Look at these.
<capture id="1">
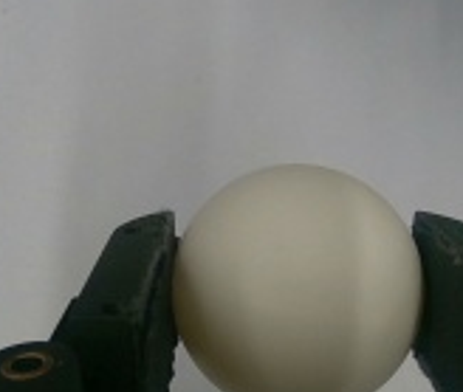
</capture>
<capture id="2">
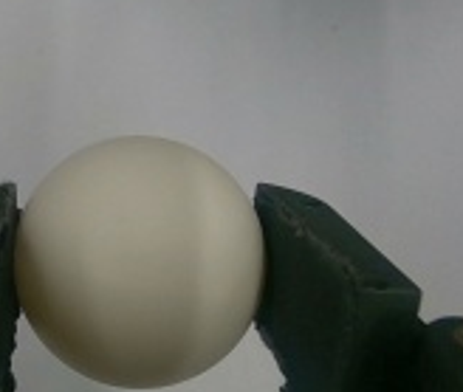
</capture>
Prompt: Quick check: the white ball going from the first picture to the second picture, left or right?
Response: Left.

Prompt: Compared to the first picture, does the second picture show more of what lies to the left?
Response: No.

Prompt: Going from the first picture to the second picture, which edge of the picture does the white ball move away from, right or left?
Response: Right.

